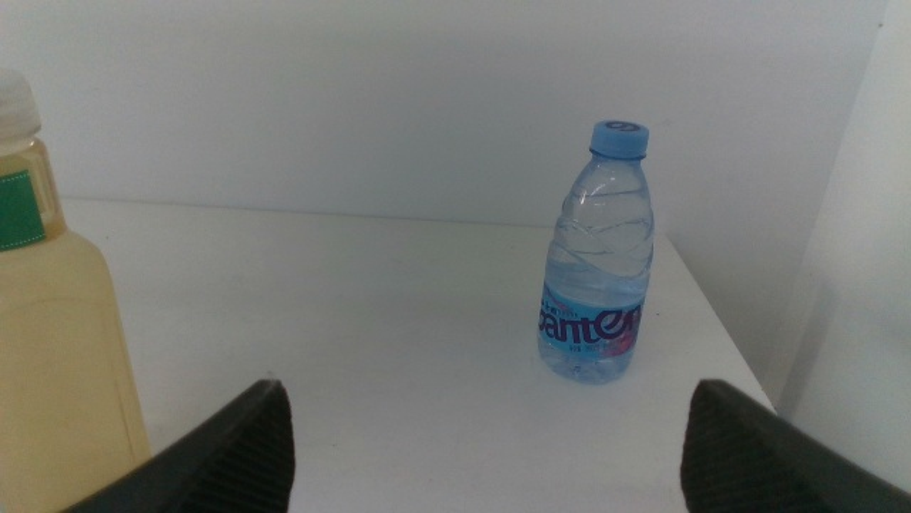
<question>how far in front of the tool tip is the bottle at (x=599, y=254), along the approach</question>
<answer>24.8 cm</answer>
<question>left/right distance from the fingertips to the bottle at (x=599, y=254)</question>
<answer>right 7.5 cm</answer>
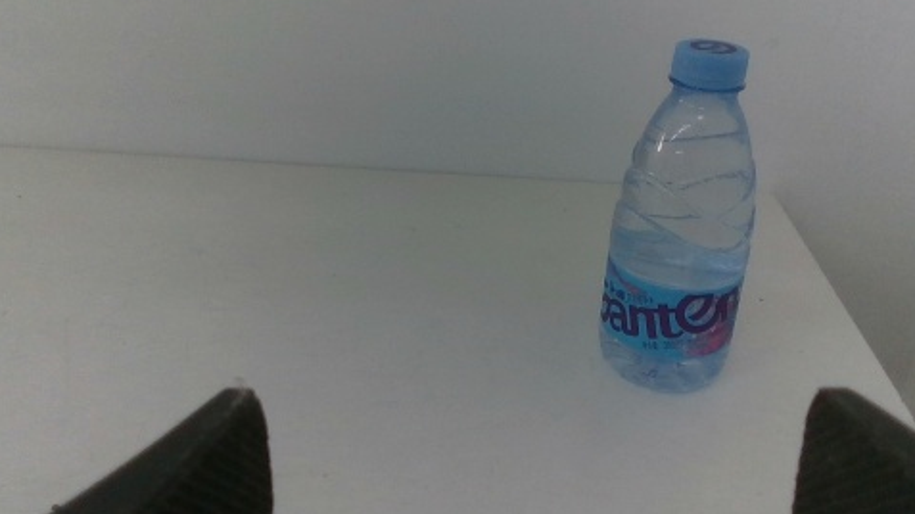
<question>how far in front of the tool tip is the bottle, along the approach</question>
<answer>24.8 cm</answer>
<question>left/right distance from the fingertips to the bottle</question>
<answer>right 7.5 cm</answer>
